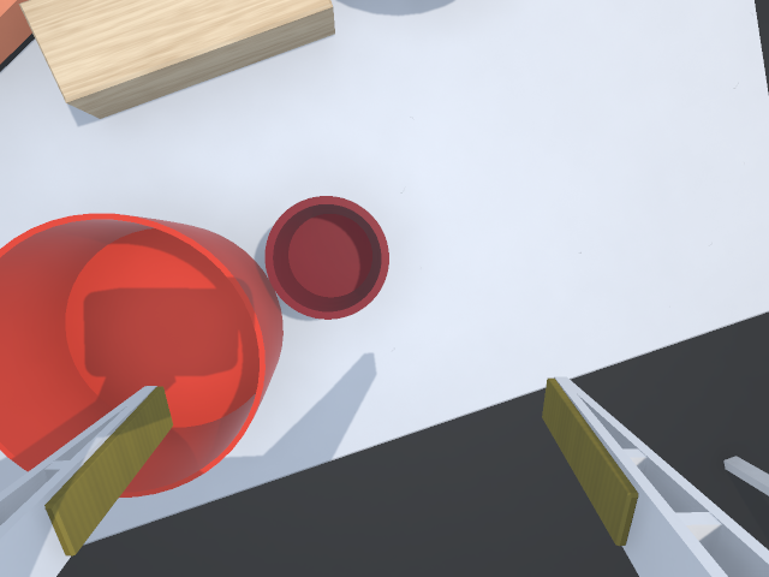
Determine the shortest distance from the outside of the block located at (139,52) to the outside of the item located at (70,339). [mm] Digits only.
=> 57
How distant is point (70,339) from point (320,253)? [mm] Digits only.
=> 148
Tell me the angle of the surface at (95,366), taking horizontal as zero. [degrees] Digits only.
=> 0
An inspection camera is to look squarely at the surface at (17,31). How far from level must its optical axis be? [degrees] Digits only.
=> 0
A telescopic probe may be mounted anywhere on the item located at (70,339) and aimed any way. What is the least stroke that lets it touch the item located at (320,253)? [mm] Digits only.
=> 6
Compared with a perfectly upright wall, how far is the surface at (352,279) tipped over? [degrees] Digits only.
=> 89
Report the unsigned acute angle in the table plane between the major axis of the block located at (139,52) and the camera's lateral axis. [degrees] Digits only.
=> 21
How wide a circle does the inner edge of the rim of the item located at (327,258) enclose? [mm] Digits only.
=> 53
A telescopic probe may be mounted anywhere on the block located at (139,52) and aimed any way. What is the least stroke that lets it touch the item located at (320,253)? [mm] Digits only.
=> 80
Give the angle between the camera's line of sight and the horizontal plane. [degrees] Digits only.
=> 81
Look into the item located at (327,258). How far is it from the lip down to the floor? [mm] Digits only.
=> 29
